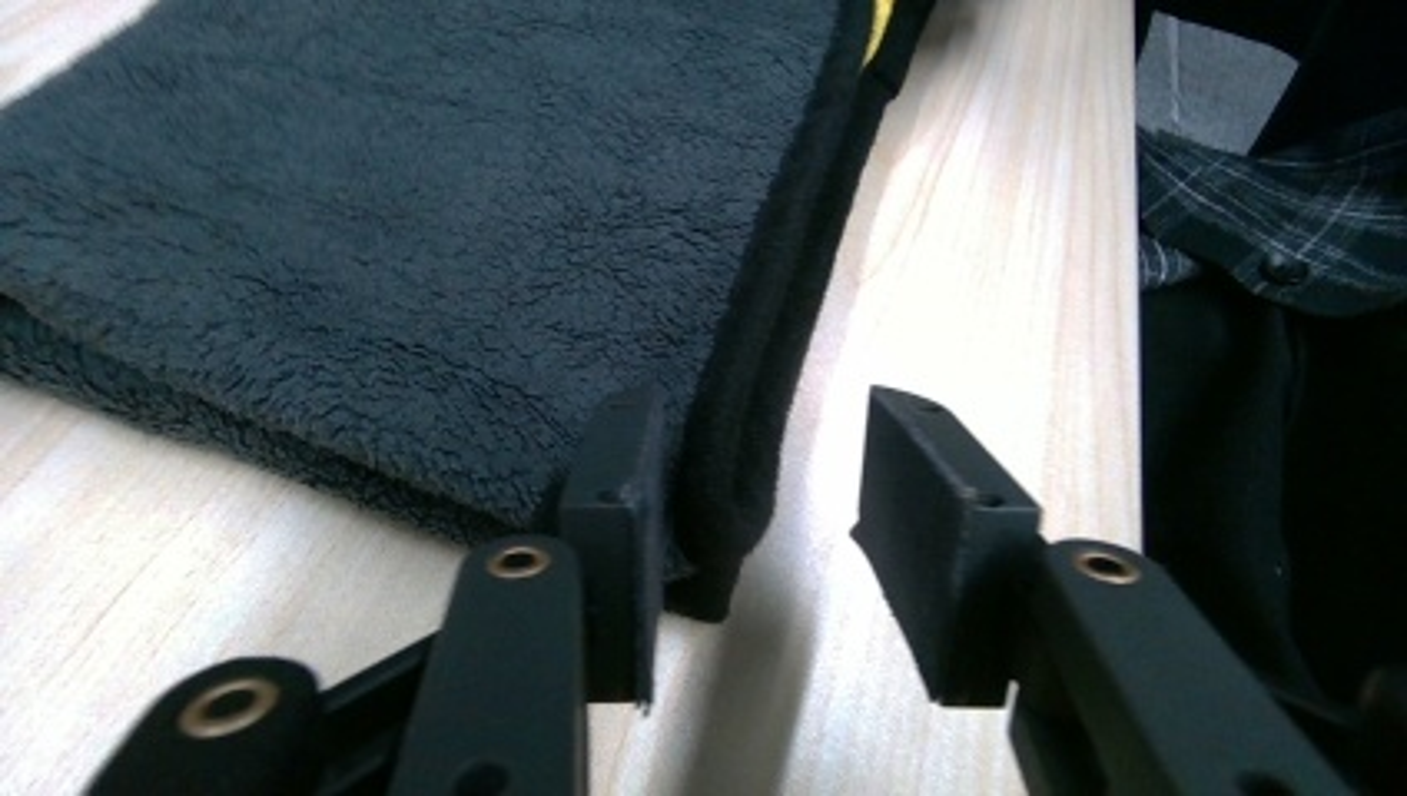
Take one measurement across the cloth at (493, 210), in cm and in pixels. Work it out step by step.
Real span ≈ 16.7 cm
Edges: (60, 77), (815, 310)
Span in pixels = √((815 − 60)² + (310 − 77)²) = 790 px
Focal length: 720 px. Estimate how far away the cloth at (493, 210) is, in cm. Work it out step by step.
Distance = focal length × real span ÷ span in pixels = 720 × 16.7 ÷ 790 = 15.2 cm
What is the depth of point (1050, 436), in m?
0.151
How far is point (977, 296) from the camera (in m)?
0.167
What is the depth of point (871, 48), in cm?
19.4
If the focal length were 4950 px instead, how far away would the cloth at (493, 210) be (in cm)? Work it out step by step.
Distance = focal length × real span ÷ span in pixels = 4950 × 16.7 ÷ 790 = 104.6 cm
